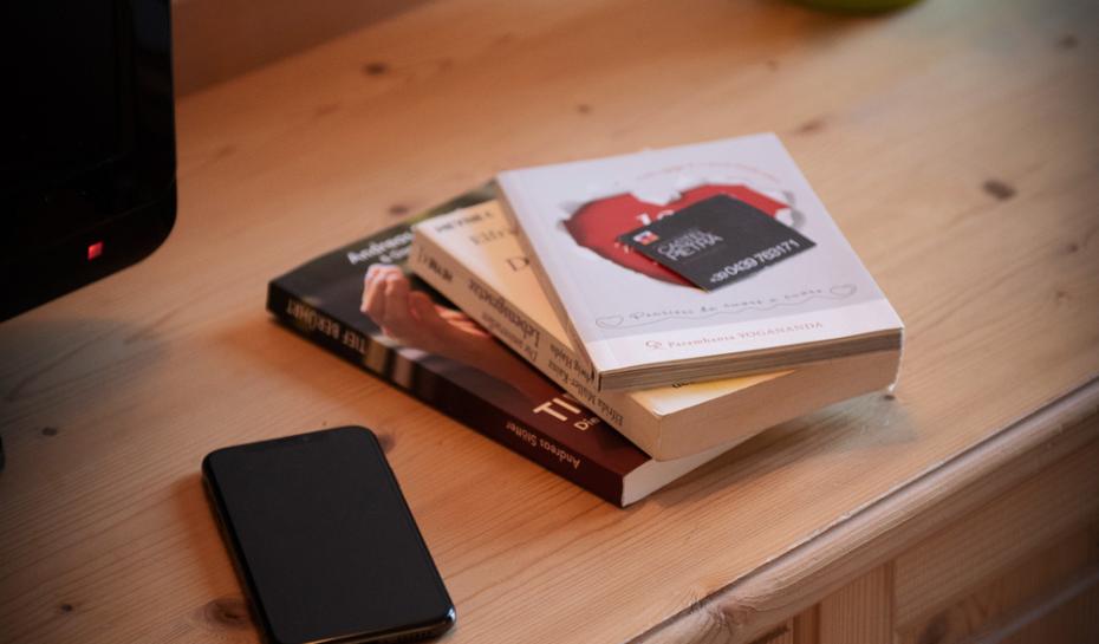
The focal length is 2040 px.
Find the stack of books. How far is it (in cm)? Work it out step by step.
Location: (613, 310)
Endpoints: (273, 310), (892, 310)
Apparent size = 892 − 273 = 619 px
Physical size ≈ 27.5 cm
Depth = focal length × physical size ÷ apparent size = 2040 × 27.5 ÷ 619 = 90.6 cm
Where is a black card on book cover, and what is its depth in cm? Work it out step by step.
Location: (717, 242)
Endpoints: (620, 240), (812, 242)
Apparent size = √((812 − 620)² + (242 − 240)²) = 192 px
Physical size ≈ 8.7 cm
Depth = focal length × physical size ÷ apparent size = 2040 × 8.7 ÷ 192 = 92.4 cm
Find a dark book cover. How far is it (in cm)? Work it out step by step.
Location: (455, 378)
Endpoints: (303, 265), (646, 492)
Apparent size = √((646 − 303)² + (492 − 265)²) = 411 px
Physical size ≈ 18.3 cm
Depth = focal length × physical size ÷ apparent size = 2040 × 18.3 ÷ 411 = 90.8 cm
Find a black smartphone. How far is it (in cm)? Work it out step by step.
Location: (325, 540)
Endpoints: (223, 448), (427, 637)
Apparent size = √((427 − 223)² + (637 − 448)²) = 278 px
Physical size ≈ 11.4 cm
Depth = focal length × physical size ÷ apparent size = 2040 × 11.4 ÷ 278 = 83.7 cm
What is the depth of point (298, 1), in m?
1.171
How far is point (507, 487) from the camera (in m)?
0.879
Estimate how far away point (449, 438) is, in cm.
90.4
